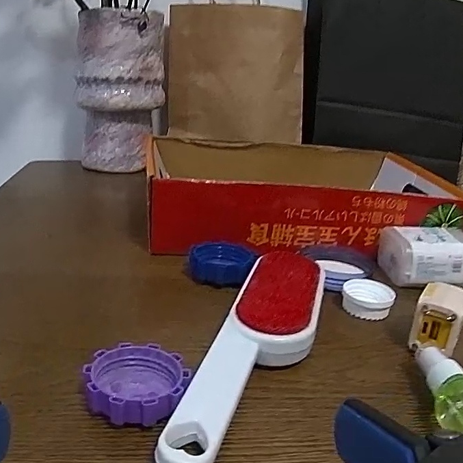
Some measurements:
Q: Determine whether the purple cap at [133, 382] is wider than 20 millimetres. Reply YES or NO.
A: YES
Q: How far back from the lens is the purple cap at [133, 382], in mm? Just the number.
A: 263
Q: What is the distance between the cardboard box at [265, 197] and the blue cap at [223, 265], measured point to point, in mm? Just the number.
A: 83
